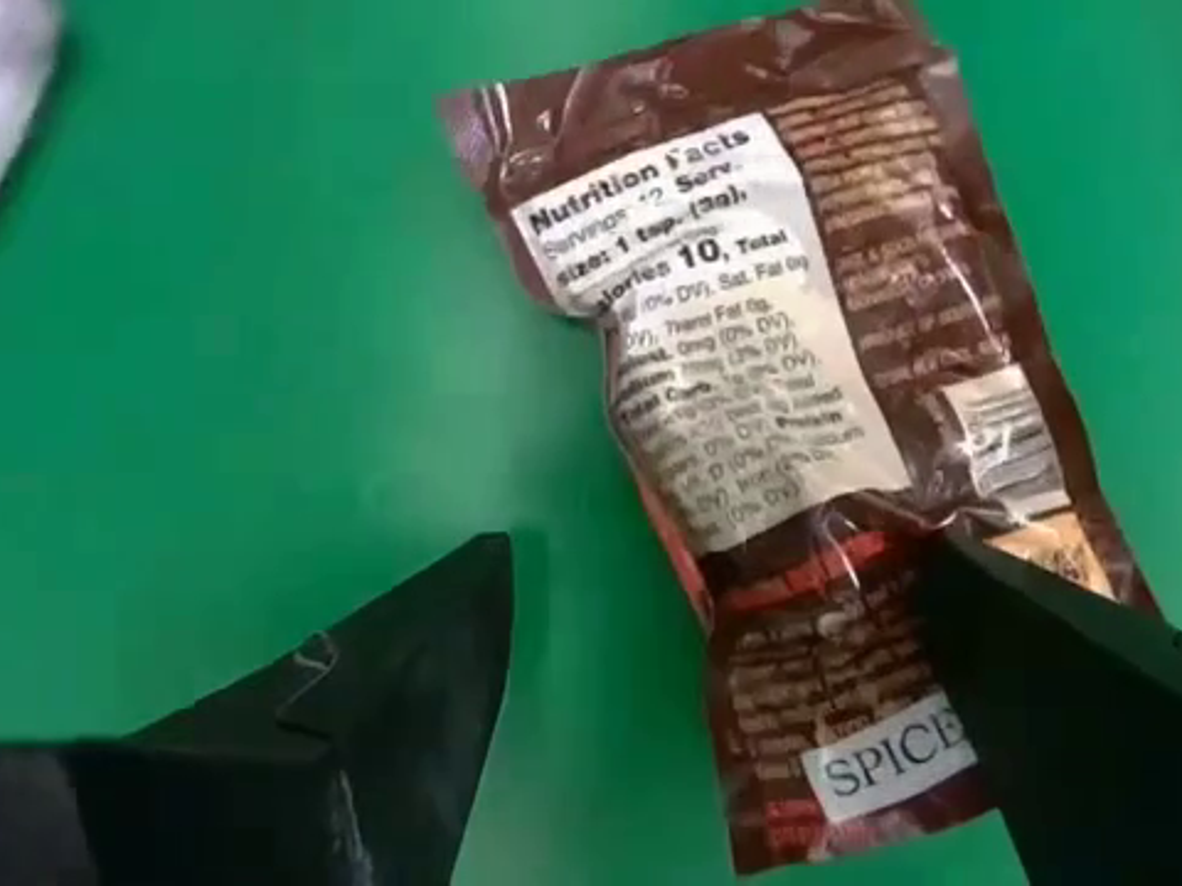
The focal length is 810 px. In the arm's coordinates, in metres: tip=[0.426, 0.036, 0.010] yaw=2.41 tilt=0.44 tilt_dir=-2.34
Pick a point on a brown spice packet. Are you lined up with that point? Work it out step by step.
Brown spice packet: at (804, 422)
Going straight down, the gripper lands at: (739, 572)
Gap right in the image: about 0.008 m
Gap up in the image: about 0.021 m
Image right, in the arm's axes = (cos(yaw), sin(yaw)) = (cos(2.41), sin(2.41)) = (-0.744, 0.668)
Image up, in the arm's axes = (-sin(yaw), cos(yaw)) = (-0.668, -0.744)
Move = gap right * image right + gap up * image up = 0.008 * (-0.744, 0.668) + 0.021 * (-0.668, -0.744) = (-0.020, -0.010) m
Goal = tip + move = (0.426, 0.036) + (-0.020, -0.010) = (0.406, 0.026) m
Length of the move = sqrt((-0.020)^2 + (-0.010)^2) = 0.022 m
Lined up (within 0.02 m)? 0.022 >= 0.02, so no
